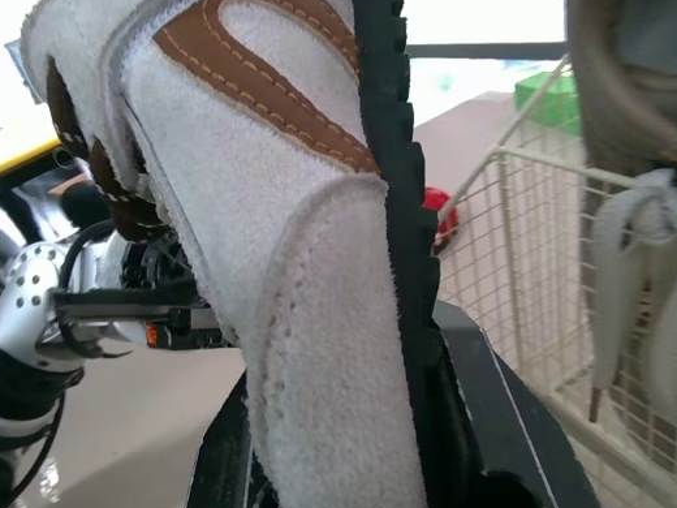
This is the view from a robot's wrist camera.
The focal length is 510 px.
Work out how far the spot at pixel column 370, row 31 is from the camera's viewpoint. Answer in centimeters. Roughly is fine. Don't use digits.
Answer:
Eight centimetres.
Compared with the spot at pixel column 675, row 388, is the spot at pixel column 106, row 261 closer to the camera?
Answer:
Nope.
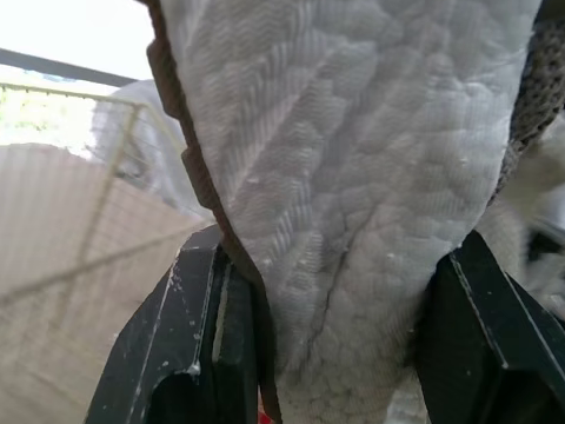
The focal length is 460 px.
Work out how far the spot at pixel column 204, row 97 is from the camera's viewpoint. Answer in centimeters. Roughly is fine. Don't use digits.
Answer:
Six centimetres.
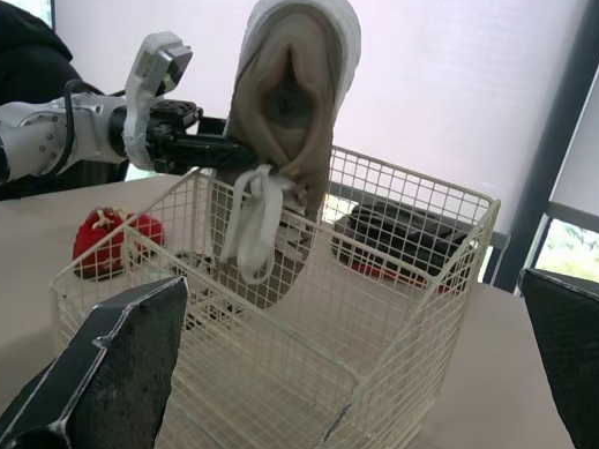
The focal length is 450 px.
Work out how far the spot at pixel column 164, row 125 is from the camera's viewpoint. Answer in centimeters. Roughly is fine. Don't use digits.
Answer:
Thirty-eight centimetres.
